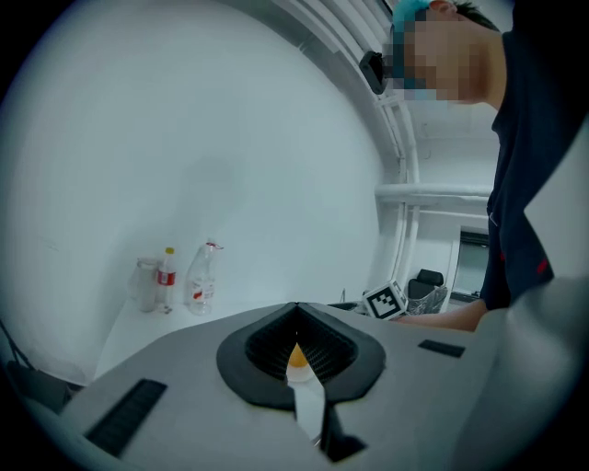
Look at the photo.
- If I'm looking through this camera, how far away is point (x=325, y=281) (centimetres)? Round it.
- 117cm.
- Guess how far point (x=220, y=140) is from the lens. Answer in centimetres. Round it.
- 50cm.
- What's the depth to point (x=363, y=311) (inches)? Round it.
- 10in.
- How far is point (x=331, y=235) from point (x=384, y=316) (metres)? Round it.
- 0.96m.
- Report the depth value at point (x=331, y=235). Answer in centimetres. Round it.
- 114cm.
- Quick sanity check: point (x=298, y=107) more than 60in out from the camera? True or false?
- False.
